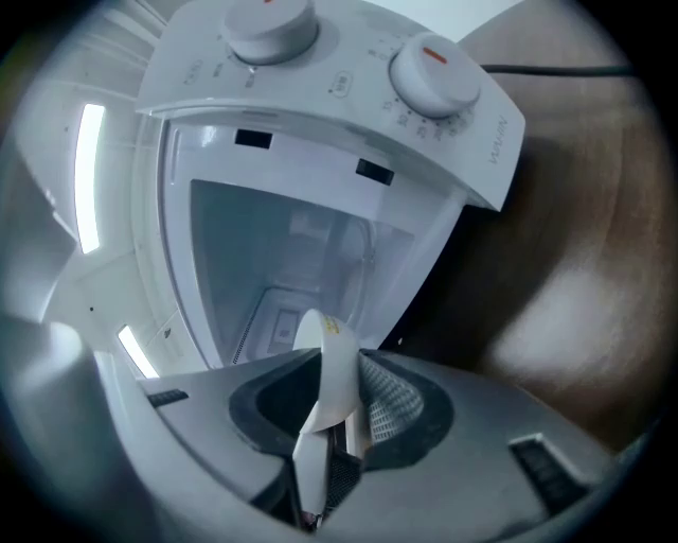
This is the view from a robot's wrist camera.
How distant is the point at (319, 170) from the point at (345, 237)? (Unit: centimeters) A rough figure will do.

23

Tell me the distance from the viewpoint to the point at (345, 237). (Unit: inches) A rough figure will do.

12

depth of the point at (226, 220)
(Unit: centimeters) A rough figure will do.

14

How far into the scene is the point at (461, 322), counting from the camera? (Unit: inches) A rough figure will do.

4

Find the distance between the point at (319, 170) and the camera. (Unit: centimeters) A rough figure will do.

9

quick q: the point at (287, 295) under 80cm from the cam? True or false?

True

